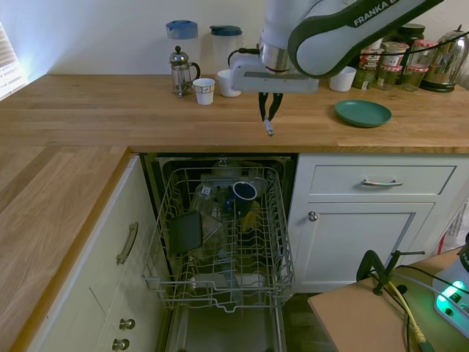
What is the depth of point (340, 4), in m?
0.476
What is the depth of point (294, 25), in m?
0.524
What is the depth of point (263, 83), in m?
0.657
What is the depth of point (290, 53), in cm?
48.4
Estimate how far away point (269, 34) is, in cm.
55.8
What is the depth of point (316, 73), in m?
0.475
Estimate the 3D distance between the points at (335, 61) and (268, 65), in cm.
17.8
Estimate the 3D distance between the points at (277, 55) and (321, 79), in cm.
12.6
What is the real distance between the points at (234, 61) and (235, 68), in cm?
1.5
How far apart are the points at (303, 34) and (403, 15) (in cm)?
13.4
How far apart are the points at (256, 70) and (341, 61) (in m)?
0.220
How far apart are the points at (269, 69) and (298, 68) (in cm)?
14.8
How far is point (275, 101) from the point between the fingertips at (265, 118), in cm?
6.9
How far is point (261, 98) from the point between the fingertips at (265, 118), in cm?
7.7
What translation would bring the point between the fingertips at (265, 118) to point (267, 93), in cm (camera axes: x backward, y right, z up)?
8.0, -0.3, 4.3
